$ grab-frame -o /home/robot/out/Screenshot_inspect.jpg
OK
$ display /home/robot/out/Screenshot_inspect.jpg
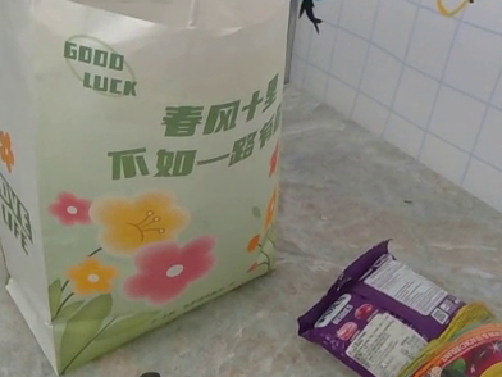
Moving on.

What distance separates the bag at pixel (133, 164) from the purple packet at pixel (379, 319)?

about 0.23 meters

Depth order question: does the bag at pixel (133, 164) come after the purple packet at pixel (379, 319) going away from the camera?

nope

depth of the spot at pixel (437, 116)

about 0.67 meters

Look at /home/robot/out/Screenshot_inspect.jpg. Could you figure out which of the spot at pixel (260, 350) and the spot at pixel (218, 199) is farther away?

the spot at pixel (260, 350)

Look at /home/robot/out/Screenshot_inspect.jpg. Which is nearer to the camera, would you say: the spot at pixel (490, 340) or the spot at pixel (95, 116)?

the spot at pixel (95, 116)

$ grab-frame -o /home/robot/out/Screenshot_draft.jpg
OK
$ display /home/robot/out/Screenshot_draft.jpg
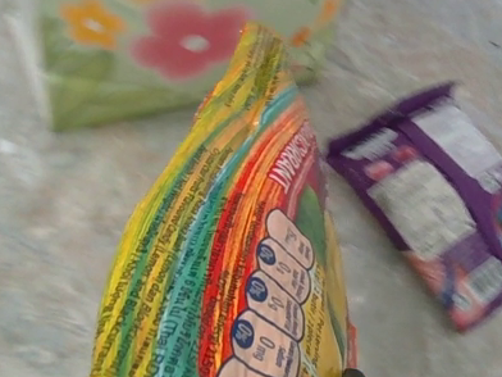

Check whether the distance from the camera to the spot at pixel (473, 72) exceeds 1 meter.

nope

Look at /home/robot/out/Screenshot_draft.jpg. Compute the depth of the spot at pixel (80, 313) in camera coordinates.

about 0.27 meters

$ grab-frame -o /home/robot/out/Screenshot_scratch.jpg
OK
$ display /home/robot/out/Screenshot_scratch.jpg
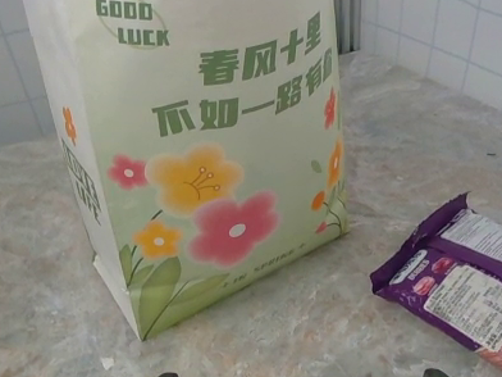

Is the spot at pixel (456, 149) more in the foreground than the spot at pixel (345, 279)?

nope

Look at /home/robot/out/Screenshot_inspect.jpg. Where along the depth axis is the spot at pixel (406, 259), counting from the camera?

about 0.50 meters

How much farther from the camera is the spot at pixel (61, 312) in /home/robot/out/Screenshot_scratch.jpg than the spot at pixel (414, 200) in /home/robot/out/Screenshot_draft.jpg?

0.09 meters

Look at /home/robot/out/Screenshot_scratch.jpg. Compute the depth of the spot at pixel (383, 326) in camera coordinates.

about 0.36 meters

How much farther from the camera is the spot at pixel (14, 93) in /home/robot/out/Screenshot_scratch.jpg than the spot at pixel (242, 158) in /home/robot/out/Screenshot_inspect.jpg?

0.41 meters

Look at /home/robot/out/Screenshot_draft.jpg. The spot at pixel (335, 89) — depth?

about 0.41 meters

